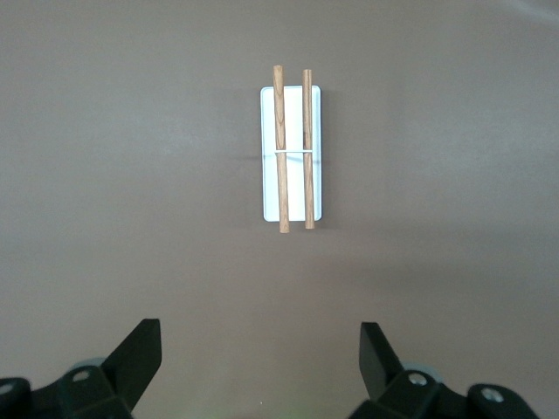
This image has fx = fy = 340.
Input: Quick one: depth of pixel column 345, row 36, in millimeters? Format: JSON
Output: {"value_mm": 594}
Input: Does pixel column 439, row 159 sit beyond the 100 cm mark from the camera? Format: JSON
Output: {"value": false}
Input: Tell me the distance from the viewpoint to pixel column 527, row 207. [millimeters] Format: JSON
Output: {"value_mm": 615}
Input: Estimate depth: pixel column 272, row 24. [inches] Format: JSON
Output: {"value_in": 23.4}
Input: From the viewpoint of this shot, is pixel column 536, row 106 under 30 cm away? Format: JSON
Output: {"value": false}
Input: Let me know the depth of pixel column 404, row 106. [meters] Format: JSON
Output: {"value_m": 0.604}
